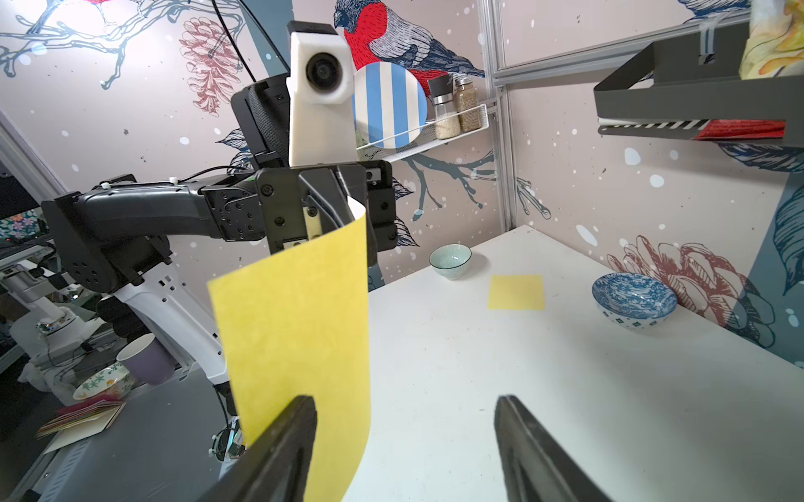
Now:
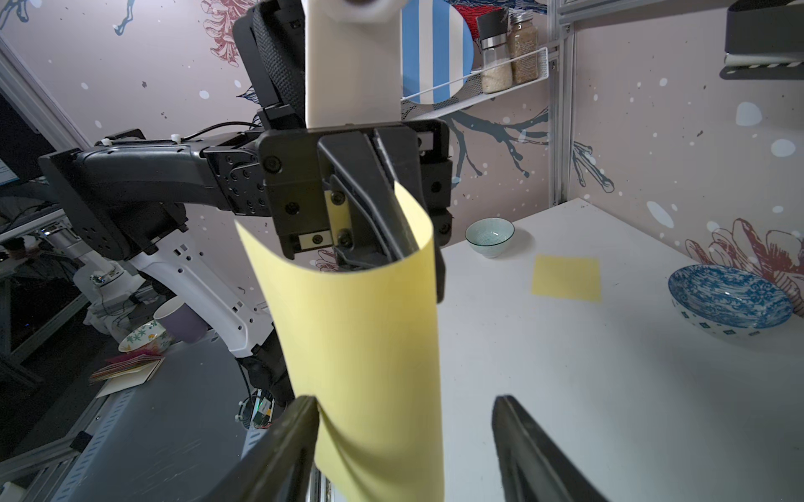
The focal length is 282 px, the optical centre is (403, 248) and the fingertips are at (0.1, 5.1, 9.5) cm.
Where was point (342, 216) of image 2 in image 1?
[315, 225]
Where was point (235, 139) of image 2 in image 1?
[227, 180]
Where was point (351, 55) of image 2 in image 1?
[320, 122]
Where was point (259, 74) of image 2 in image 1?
[252, 131]
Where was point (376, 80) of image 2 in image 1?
[337, 137]
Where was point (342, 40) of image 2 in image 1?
[314, 113]
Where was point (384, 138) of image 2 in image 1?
[343, 172]
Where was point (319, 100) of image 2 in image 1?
[299, 149]
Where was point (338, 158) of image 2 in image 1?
[312, 184]
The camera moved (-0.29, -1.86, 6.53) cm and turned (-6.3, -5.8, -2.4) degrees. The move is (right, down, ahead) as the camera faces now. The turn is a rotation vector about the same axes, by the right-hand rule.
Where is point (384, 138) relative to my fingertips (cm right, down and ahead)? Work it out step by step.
In image 1: (343, 172)
Lens distortion: small, but non-square pixels can throw off triangulation
Depth by eye ≈ 12.9 cm
Right of the camera ≈ -0.9 cm
Down from the camera ≈ -4.7 cm
Offset = (right, down, depth) − fingertips = (-0.9, -4.7, 12.9) − (0.1, 5.1, 9.5) = (-1.0, -9.8, 3.4) cm
Between the fingers? no
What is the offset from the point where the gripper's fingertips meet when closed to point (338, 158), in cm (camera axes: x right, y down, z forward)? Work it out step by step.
In image 1: (312, 184)
Lens distortion: small
With the camera's turn undone = (312, 184) rotated by (6.3, 5.8, 2.4) degrees = (344, 149)
Shift in y = 149 − 158 = -9 px, too small to triangulate
Depth by eye ≈ 11.9 cm
Right of the camera ≈ -2.7 cm
Down from the camera ≈ -3.6 cm
Offset = (right, down, depth) − fingertips = (-2.7, -3.6, 11.9) − (0.1, 5.1, 9.5) = (-2.8, -8.7, 2.4) cm
Between the fingers? no
